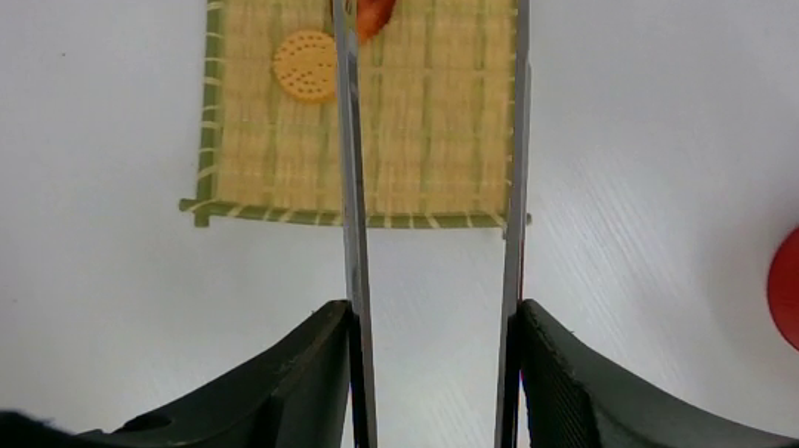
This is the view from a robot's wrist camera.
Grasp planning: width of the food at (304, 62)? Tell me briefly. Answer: The food at (304, 62) is approximately 4.0 centimeters in width.
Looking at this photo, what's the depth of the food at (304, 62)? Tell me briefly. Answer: Measured from the camera, the food at (304, 62) is 37.6 centimeters away.
